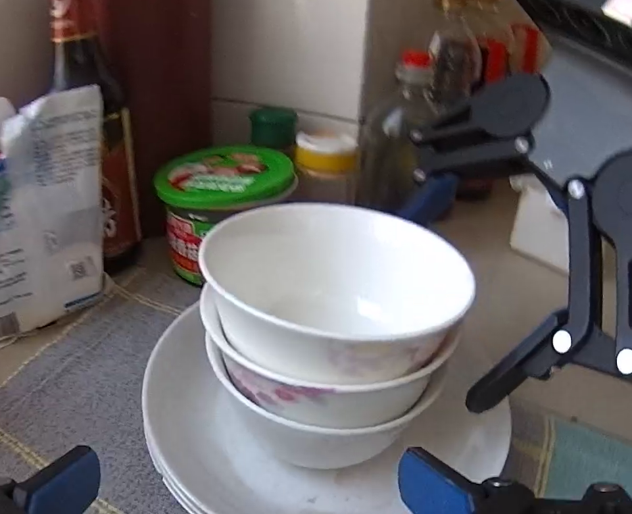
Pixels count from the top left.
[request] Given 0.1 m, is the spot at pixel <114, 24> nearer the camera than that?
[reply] No
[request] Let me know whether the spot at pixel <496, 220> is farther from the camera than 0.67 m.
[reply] No
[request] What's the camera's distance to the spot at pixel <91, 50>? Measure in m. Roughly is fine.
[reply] Approx. 0.29 m
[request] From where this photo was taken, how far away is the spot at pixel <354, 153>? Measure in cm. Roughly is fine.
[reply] Approx. 38 cm
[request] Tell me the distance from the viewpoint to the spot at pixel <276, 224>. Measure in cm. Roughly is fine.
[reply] Approx. 23 cm
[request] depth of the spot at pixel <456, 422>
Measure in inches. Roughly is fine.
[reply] Approx. 9 in
